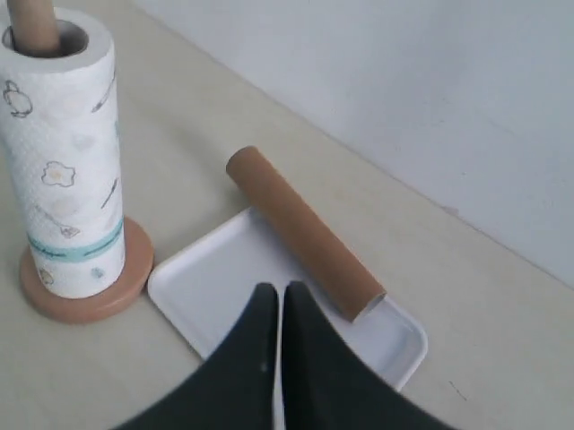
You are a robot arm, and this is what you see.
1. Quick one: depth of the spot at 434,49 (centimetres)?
55.1
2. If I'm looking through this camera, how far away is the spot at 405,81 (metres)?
0.598
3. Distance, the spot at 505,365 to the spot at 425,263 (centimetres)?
14.5
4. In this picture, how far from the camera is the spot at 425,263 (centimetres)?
57.7
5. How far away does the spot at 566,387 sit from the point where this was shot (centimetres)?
47.9
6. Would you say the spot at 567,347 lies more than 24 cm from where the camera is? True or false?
True
